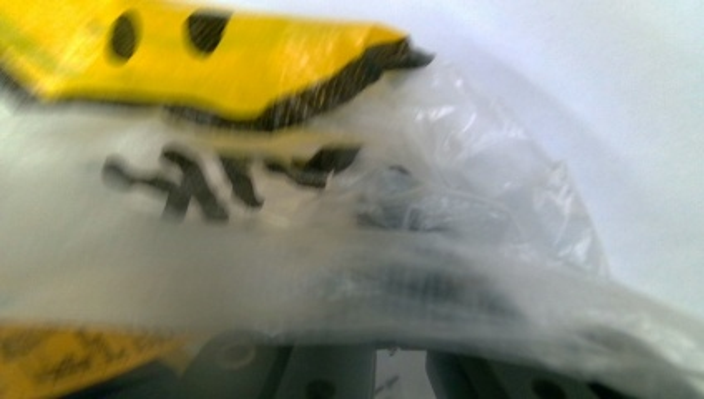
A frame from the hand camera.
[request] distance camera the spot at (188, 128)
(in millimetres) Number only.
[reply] 116
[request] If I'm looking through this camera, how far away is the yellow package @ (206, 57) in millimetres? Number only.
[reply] 113
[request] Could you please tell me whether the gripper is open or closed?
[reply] It can't be told for certain, because only blurry dark parts show at the bottom edge of the photo.
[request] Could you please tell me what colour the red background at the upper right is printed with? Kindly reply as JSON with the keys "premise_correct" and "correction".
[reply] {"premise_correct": false, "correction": "The background at the upper right is not red; it is plain and whitish."}
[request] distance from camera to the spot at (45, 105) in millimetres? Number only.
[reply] 129
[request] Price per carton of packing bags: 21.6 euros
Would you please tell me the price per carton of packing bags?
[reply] 21.6 euros
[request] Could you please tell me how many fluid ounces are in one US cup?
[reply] 8 US fluid ounces
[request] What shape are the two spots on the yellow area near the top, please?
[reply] The two spots are roughly oval.
